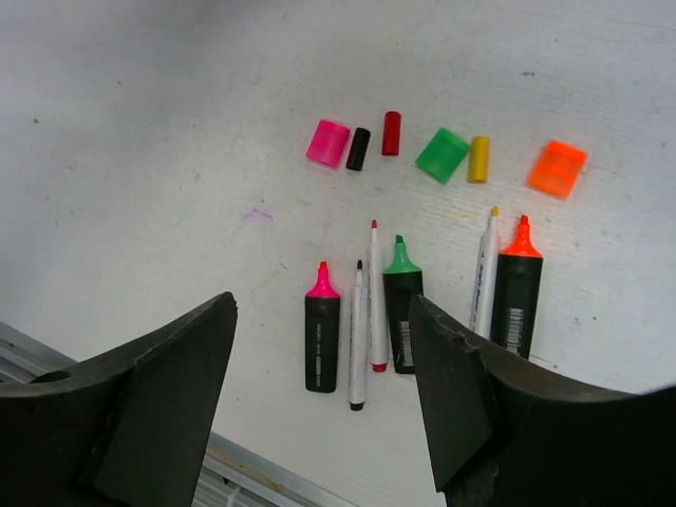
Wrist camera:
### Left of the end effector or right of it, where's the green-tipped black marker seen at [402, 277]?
Right.

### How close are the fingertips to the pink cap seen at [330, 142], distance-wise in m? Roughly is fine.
0.19 m.

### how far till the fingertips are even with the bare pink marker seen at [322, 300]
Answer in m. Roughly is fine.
0.09 m.

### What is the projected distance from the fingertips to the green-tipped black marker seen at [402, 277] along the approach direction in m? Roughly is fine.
0.09 m.

